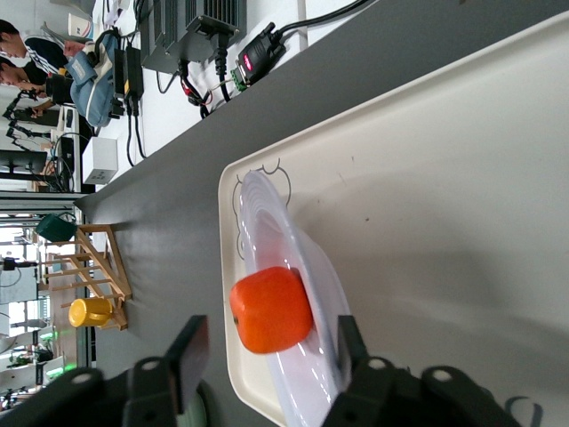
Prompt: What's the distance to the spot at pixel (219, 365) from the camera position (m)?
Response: 0.451 metres

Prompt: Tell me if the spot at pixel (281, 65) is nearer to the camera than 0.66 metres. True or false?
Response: true

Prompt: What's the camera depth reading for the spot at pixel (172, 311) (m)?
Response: 0.593 metres

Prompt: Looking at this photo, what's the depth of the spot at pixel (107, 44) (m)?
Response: 0.924 metres

